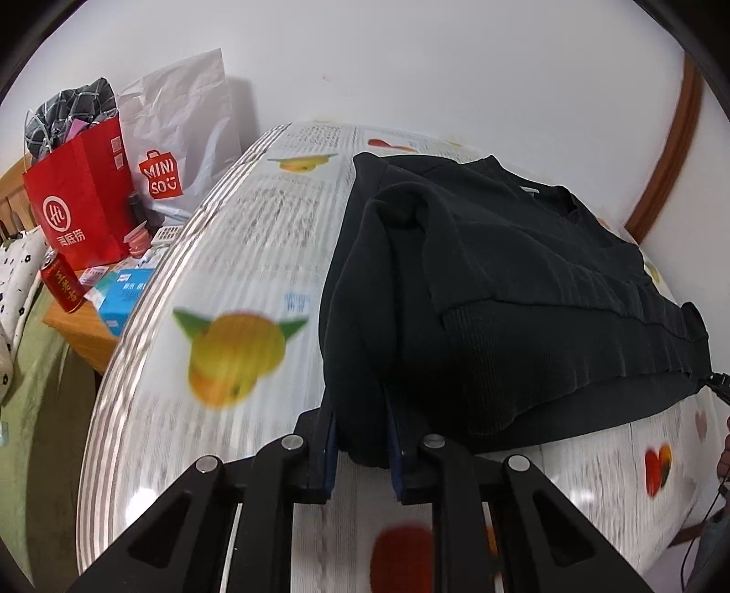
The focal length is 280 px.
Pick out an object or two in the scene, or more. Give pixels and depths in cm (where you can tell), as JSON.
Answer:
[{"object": "white Miniso bag", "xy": [183, 137], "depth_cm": 31.4}, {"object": "black sweater", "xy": [501, 282]}, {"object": "red shopping bag", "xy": [77, 205]}, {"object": "low wooden stand", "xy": [81, 329]}, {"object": "flower-patterned pillow", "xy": [17, 269]}, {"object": "red drink can", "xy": [60, 290]}]

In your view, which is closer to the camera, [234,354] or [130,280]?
[234,354]

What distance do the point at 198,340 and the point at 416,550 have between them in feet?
0.534

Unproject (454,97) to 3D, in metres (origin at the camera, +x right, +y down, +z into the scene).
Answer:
(0.168, -0.393, 0.373)

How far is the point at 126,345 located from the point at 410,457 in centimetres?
17.9

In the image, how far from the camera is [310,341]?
159 mm

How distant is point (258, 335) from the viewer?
0.510 ft

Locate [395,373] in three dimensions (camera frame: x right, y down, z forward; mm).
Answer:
(13, 21, 101)

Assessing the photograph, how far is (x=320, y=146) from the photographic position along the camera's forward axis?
13.18 inches

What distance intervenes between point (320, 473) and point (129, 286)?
0.383m

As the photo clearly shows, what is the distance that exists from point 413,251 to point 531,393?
0.271ft

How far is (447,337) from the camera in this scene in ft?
0.333

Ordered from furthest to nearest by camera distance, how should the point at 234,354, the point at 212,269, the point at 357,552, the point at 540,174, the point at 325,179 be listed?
the point at 540,174 > the point at 325,179 > the point at 212,269 > the point at 234,354 > the point at 357,552

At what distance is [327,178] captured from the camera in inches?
10.80

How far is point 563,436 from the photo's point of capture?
0.126 meters

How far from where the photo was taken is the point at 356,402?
9.4 cm

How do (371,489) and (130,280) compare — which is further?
(130,280)

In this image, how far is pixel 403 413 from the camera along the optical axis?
8.7cm
